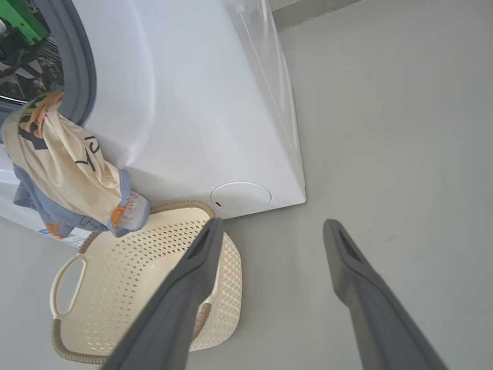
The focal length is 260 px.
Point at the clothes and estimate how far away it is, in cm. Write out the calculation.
Position in the image: (70, 174)
Endpoints: (13, 113), (105, 231)
Size in the image = sqrt((105 - 13)^2 + (231 - 113)^2) = 150 px
Physical size: about 19.8 cm
Depth = focal length * physical size / size in the image = 260 * 19.8 / 150 = 34.3 cm
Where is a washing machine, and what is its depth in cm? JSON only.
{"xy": [184, 103], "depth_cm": 27.8}
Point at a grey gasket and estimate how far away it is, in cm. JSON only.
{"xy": [76, 66], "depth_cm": 25.3}
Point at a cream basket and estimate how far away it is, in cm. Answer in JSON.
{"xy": [141, 278], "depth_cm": 49.8}
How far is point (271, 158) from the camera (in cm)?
35.5
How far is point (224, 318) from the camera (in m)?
0.34
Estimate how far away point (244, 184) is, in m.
0.41
